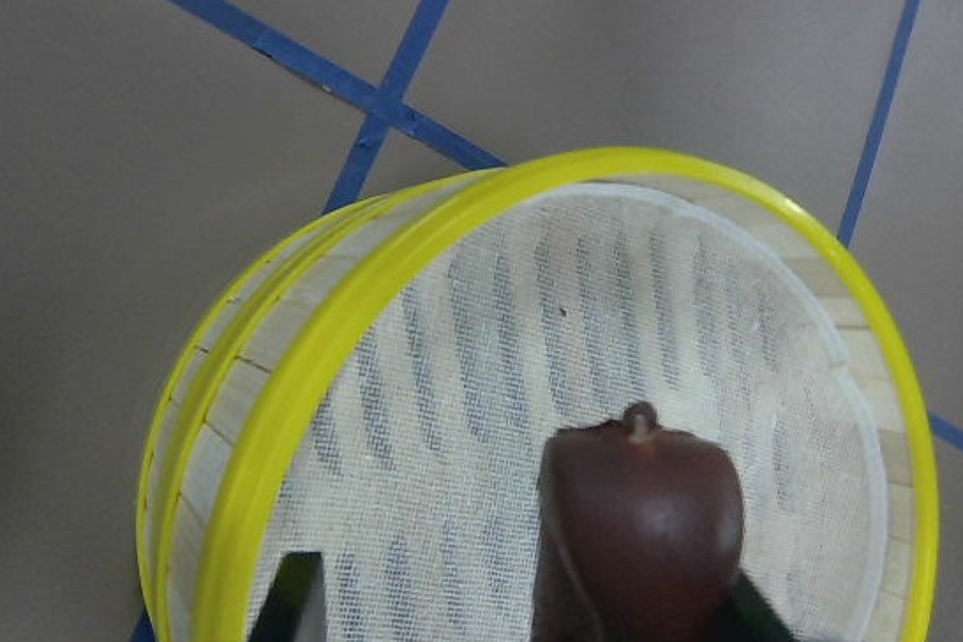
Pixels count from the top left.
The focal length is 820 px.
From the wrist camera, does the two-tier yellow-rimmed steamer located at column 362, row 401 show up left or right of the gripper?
Left.

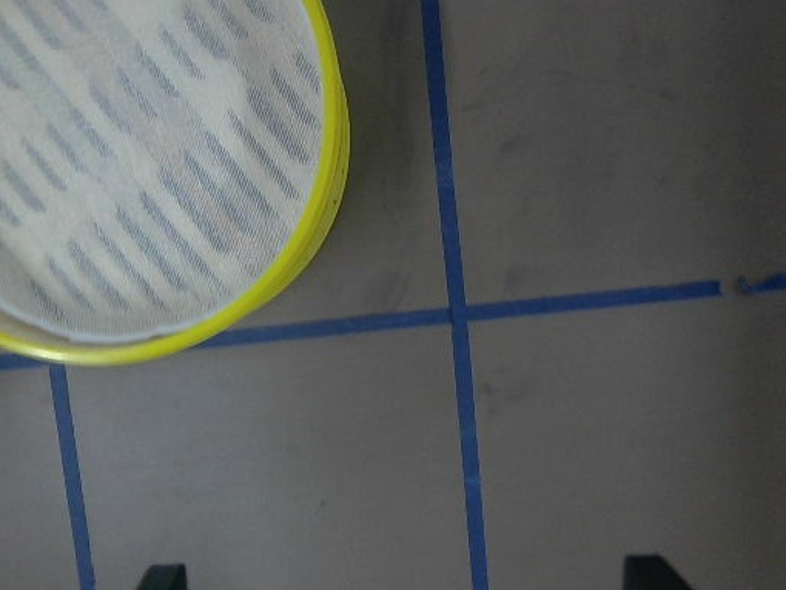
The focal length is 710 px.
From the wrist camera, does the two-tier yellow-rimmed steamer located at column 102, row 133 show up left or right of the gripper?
Left.

